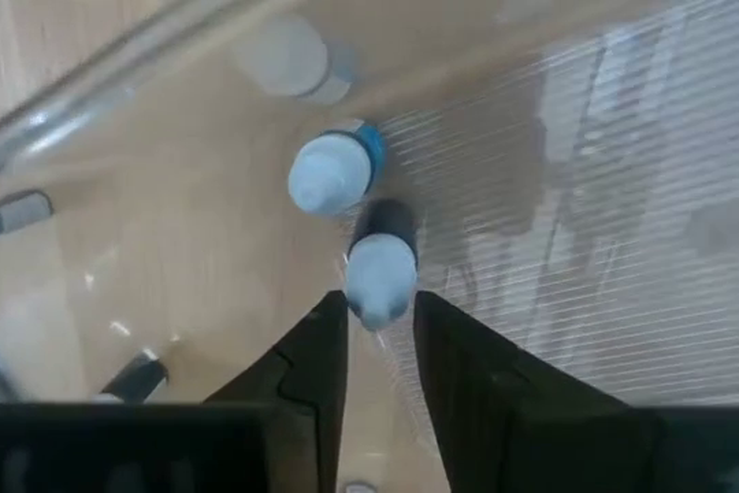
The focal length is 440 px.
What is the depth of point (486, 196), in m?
0.13
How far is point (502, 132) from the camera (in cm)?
12.5
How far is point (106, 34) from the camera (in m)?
0.14
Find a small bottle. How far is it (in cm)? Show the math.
Pixel: (340, 159)
Opposite edges: (318, 137), (357, 200)
Span in the image = √((357 - 318)² + (200 - 137)²) = 74 px
Real span ≈ 1.8 cm
Distance = focal length · real span / span in the image = 440 · 1.8 / 74 = 10.7 cm
